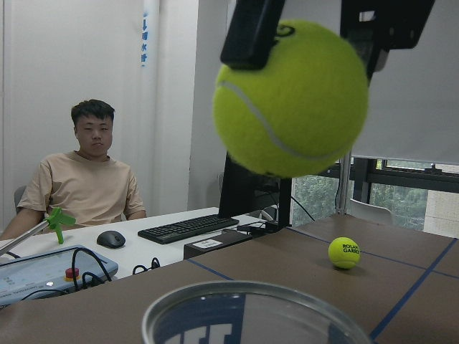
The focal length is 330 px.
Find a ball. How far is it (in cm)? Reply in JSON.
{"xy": [290, 116], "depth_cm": 12.6}
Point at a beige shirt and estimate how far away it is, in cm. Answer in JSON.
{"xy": [93, 191], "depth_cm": 159.8}
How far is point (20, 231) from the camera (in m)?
1.39
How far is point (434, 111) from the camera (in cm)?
208.0
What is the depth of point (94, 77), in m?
2.44
